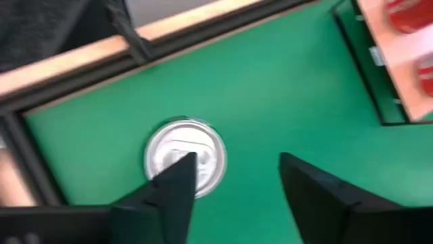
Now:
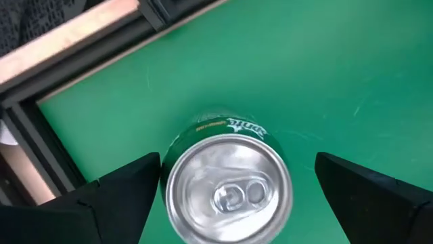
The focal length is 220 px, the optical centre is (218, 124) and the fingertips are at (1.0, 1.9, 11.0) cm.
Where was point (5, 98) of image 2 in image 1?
[1, 107]
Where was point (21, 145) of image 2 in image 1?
[8, 149]
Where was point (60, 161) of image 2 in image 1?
[42, 166]
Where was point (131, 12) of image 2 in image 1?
[121, 51]
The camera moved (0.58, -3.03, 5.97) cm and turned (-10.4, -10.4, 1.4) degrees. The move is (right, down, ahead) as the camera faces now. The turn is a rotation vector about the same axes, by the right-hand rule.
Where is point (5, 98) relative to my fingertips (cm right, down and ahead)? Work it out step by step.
Match in image 1: (1, 107)
Lens distortion: small
With the camera's turn undone = (1, 107) rotated by (10.4, 10.4, -1.4) degrees = (63, 75)
Parallax in x = 63 - 5 = 58 px
Pixels from centre = 63 - 218 = -155 px
Depth = (focal length * move right - pixels from centre * move ahead) / parallax = (220 * 0.58 - (-155) * 5.97) / 58 = (127.6 - (-925.35)) / 58 = 1052.95 / 58 = 18.2 cm
Right of the camera ~ -17.9 cm
Down from the camera ~ -2.1 cm
From the fingertips = (right, down, depth) - fingertips = (-17.9, -2.1, 18.2) - (1.0, 1.9, 11.0) = (-18.9, -4.0, 7.2) cm
If I closed now, would that point be between the fingertips? no
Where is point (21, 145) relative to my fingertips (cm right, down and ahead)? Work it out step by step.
Match in image 1: (8, 149)
Lens distortion: small
With the camera's turn undone = (8, 149) rotated by (10.4, 10.4, -1.4) degrees = (75, 112)
Parallax in x = 75 - 21 = 54 px
Pixels from centre = 75 - 218 = -143 px
Depth = (focal length * move right - pixels from centre * move ahead) / parallax = (220 * 0.58 - (-143) * 5.97) / 54 = (127.6 - (-853.71)) / 54 = 981.31 / 54 = 18.2 cm
Right of the camera ~ -16.6 cm
Down from the camera ~ 1.8 cm
From the fingertips = (right, down, depth) - fingertips = (-16.6, 1.8, 18.2) - (1.0, 1.9, 11.0) = (-17.6, -0.1, 7.2) cm
If I closed now, would that point be between the fingertips? no
